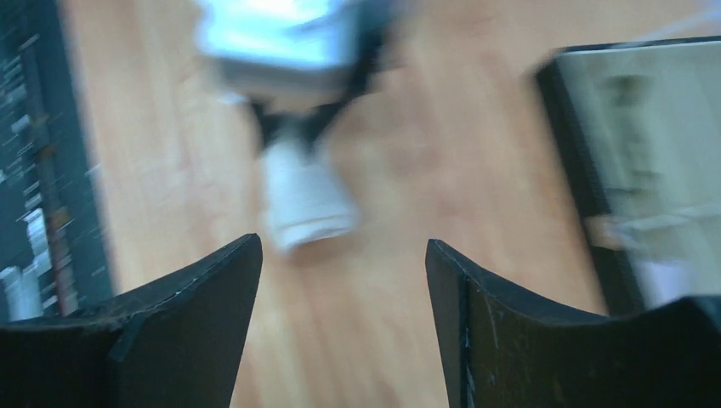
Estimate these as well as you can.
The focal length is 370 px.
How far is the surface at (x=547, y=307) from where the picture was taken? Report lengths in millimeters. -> ~76 mm
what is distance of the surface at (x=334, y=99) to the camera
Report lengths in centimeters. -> ~13.1 cm
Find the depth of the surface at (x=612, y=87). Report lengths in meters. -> ~0.345 m
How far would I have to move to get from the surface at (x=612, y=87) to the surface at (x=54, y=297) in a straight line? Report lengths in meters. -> ~0.492 m
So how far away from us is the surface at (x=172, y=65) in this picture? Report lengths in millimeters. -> ~298 mm
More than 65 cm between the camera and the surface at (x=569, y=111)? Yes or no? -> no
